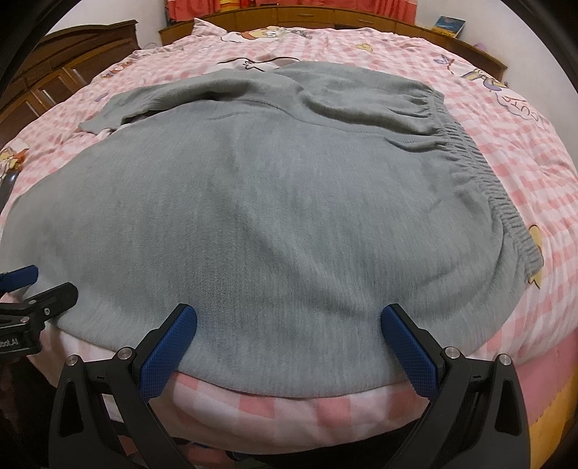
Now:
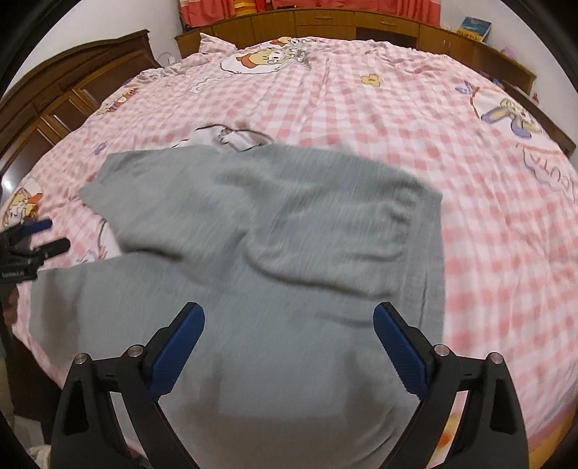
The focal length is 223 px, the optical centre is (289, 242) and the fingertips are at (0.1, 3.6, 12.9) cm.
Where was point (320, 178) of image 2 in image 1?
[349, 77]
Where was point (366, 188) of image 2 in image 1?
[386, 87]
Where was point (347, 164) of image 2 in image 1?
[367, 73]
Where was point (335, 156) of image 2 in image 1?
[357, 68]
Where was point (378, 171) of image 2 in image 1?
[392, 78]
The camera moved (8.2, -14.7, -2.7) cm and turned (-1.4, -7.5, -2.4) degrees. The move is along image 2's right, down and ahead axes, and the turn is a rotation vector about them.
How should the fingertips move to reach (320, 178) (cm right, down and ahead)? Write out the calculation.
Same point in image 1: (349, 77)
Lens distortion: too large to triangulate
Depth ~ 23.4 cm
Right of the camera ~ 3.4 cm
Down from the camera ~ -7.0 cm
Offset = (right, down, depth) - fingertips = (3.4, -7.0, 23.4) - (0.1, 3.6, 12.9) = (3.3, -10.6, 10.5) cm
Between the fingers? no
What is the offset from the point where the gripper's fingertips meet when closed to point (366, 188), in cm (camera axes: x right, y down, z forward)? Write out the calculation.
Same point in image 1: (386, 87)
Lens distortion: too large to triangulate
Depth ~ 22.4 cm
Right of the camera ~ 8.3 cm
Down from the camera ~ -5.8 cm
Offset = (right, down, depth) - fingertips = (8.3, -5.8, 22.4) - (0.1, 3.6, 12.9) = (8.2, -9.4, 9.5) cm
Between the fingers? no
